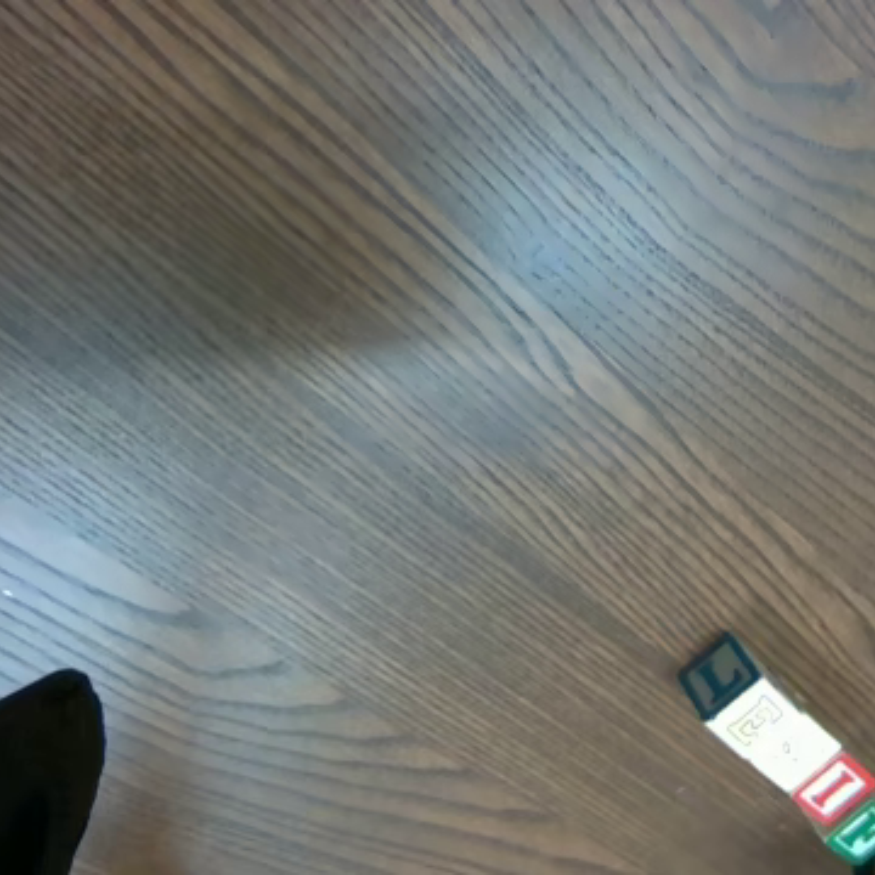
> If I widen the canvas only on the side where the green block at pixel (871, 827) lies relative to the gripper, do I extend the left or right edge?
right
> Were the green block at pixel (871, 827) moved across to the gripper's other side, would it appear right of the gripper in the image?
no
